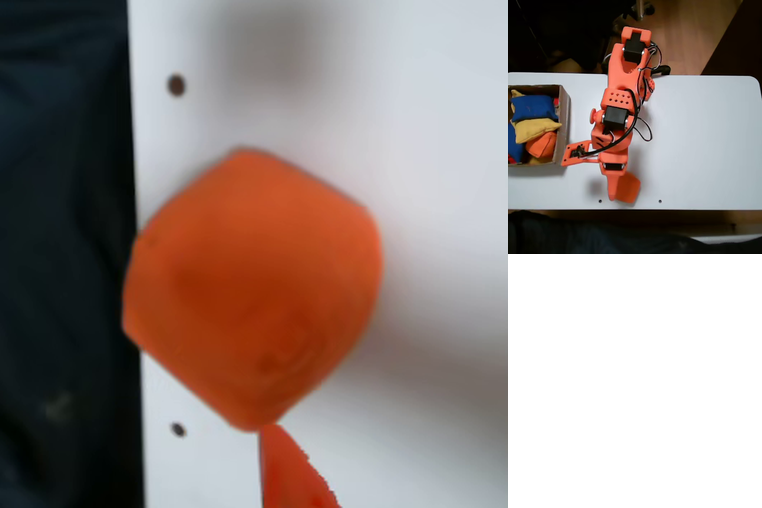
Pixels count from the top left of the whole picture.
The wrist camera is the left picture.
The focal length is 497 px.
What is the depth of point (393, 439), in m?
0.193
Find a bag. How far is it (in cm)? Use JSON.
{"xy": [251, 286], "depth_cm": 13.6}
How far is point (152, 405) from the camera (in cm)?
25.8
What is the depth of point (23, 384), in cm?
31.8
